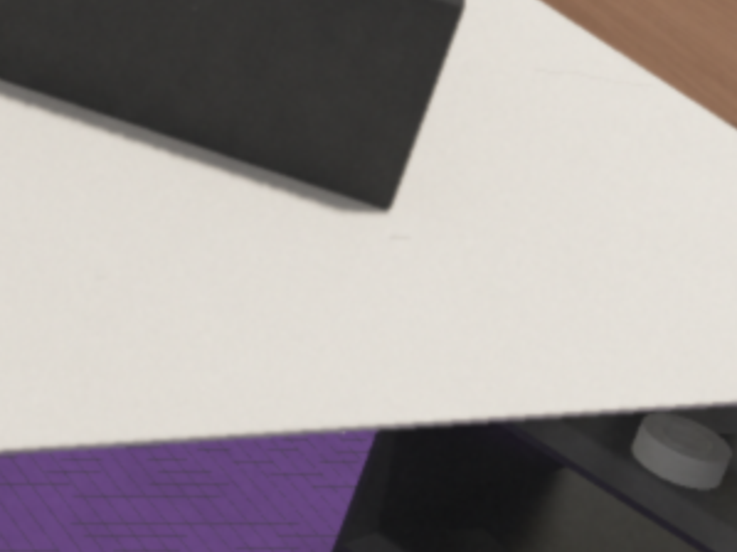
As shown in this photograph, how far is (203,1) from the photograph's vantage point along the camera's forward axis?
0.396 metres

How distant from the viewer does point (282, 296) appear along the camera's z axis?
363mm

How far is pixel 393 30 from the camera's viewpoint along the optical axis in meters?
0.396

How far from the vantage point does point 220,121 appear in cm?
40.2

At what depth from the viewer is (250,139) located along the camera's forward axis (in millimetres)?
403

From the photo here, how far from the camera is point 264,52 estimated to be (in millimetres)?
398
